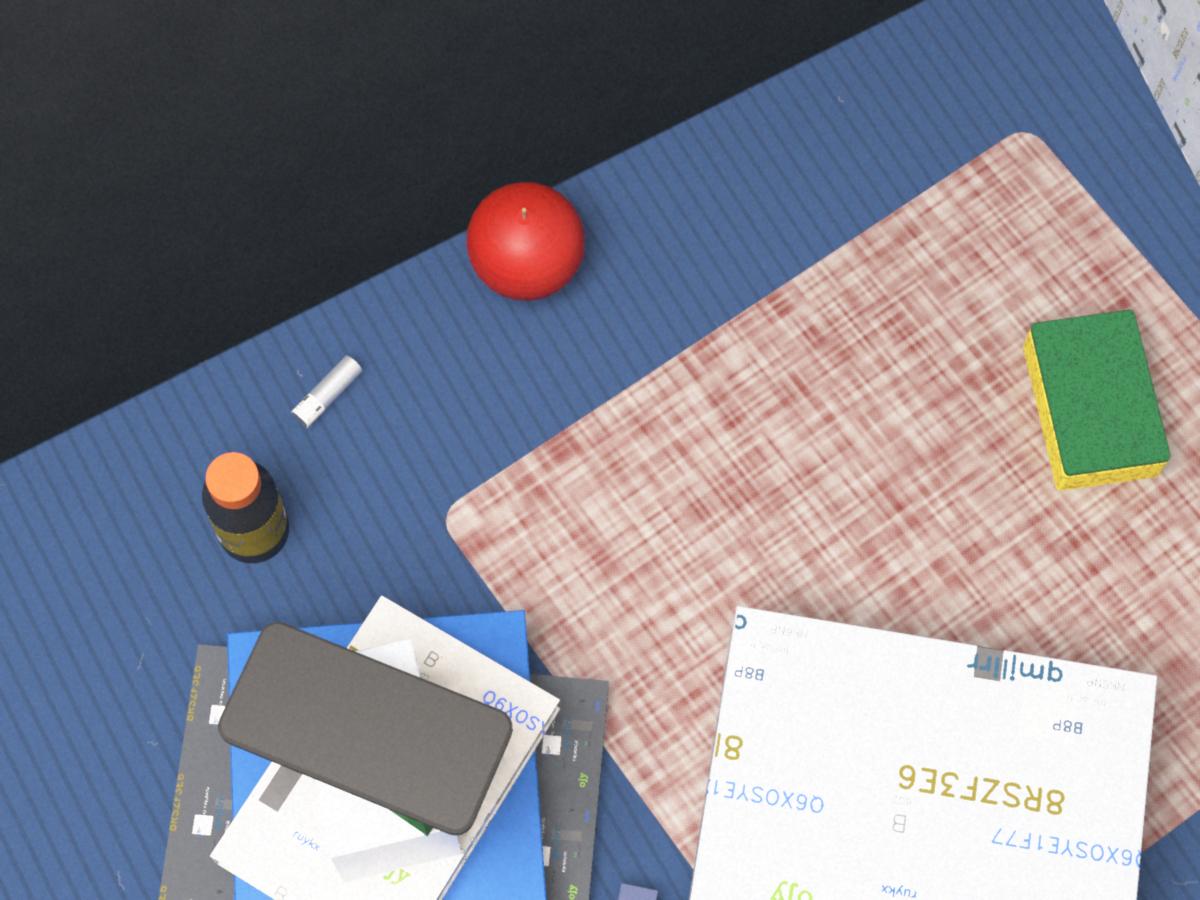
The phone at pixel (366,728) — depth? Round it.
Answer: 4 ft
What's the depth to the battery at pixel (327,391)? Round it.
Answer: 5 ft
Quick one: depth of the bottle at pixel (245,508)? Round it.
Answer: 5 ft
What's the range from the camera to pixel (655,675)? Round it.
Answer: 5 ft
